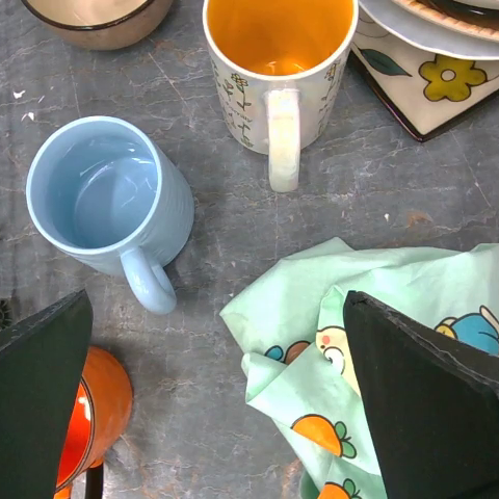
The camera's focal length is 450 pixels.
In the camera view, is neither 'the gripper is left of the orange mug @ x=102, y=404' nor 'the orange mug @ x=102, y=404 is right of the gripper' false? no
Nudging the light-blue mug @ x=111, y=207 so it sits further from the image's vertical centre line means moving it which way, left or right? left
